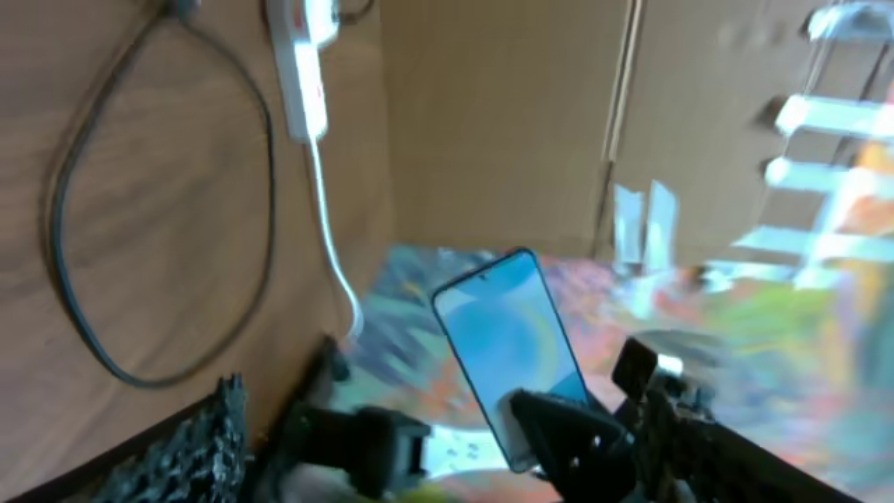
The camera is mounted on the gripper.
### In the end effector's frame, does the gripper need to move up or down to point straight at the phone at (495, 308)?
down

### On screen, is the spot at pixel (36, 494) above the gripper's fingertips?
no

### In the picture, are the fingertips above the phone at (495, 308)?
no

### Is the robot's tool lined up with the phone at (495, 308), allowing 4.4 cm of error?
no

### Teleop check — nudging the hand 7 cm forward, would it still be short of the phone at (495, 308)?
yes

